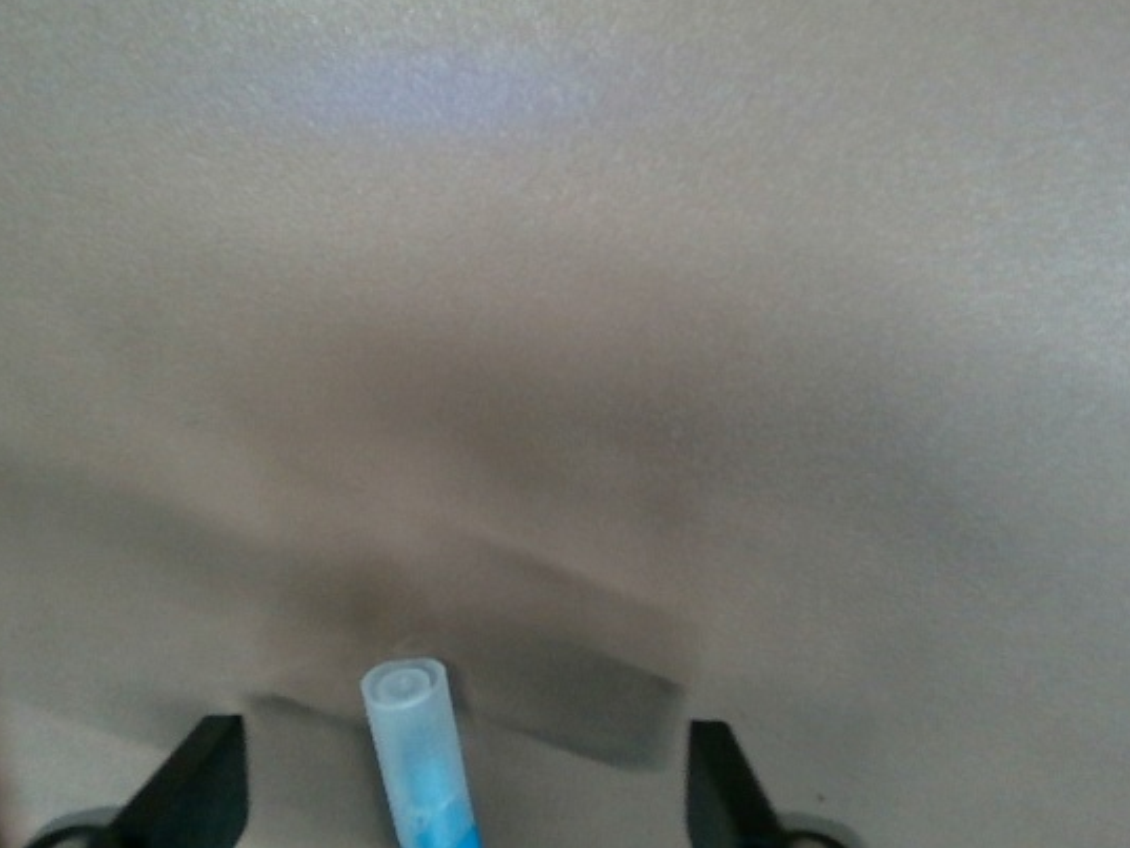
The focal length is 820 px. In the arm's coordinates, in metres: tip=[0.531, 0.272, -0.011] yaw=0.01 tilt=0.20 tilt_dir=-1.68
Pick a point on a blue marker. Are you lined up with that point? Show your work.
Blue marker: pixel (409, 708)
Spot straight below the gripper: (475, 745)
Gap right in the picture ≈ -0.011 m
Gap up in the picture ≈ 0.016 m
Picture right, in the arm's axes = (cos(yaw), sin(yaw)) = (cos(0.01), sin(0.01)) = (1.000, 0.010)
Picture up, in the arm's axes = (-sin(yaw), cos(yaw)) = (-0.010, 1.000)
Move = gap right * picture right + gap up * picture up = -0.011 * (1.000, 0.010) + 0.016 * (-0.010, 1.000) = (-0.011, 0.016) m
Target = tip + move = (0.531, 0.272) + (-0.011, 0.016) = (0.520, 0.288) m
Distance to move = sqrt((-0.011)^2 + 0.016^2) = 0.019 m
Lined up (within 0.02 m)? 0.019 < 0.02, so yes
